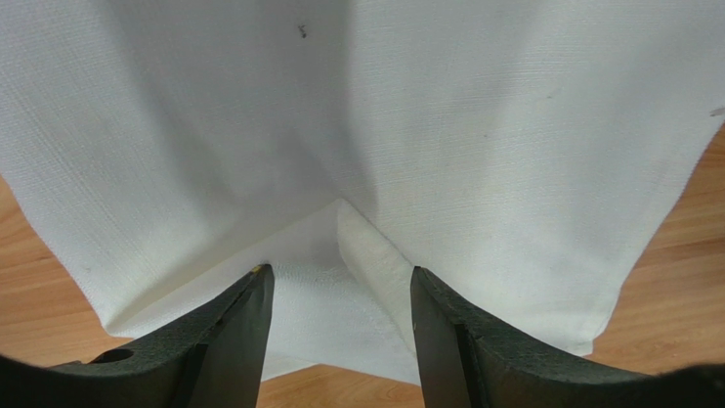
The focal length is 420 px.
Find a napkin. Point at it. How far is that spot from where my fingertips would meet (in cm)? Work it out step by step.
Where the fingertips would meet: pixel (341, 274), depth ≈ 14.9 cm
Napkin: pixel (469, 131), depth ≈ 15.2 cm
Forward = object depth − fingertip depth = 15.2 − 14.9 = 0.3 cm
Right of the fingertips ≈ 4.6 cm
Down from the fingertips ≈ -5.1 cm
Straight-line distance = √(forward² + right² + down²) = √(0.3² + 4.6² + (-5.1)²) = 6.9 cm
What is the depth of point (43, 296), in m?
0.18
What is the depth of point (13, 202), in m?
0.15
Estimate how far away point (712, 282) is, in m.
0.24
